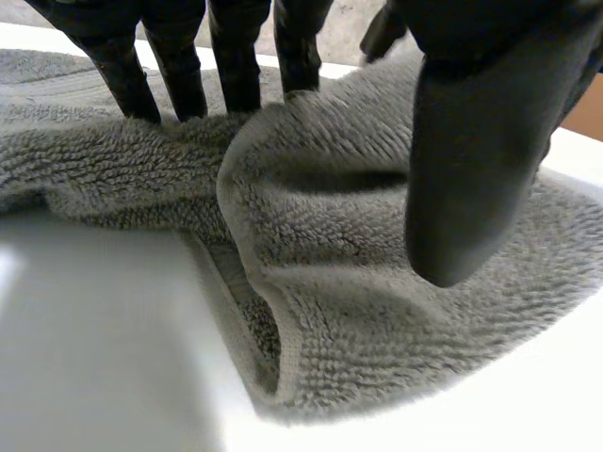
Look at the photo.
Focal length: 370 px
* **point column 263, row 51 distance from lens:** 28.5 in
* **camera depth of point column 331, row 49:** 31.0 in
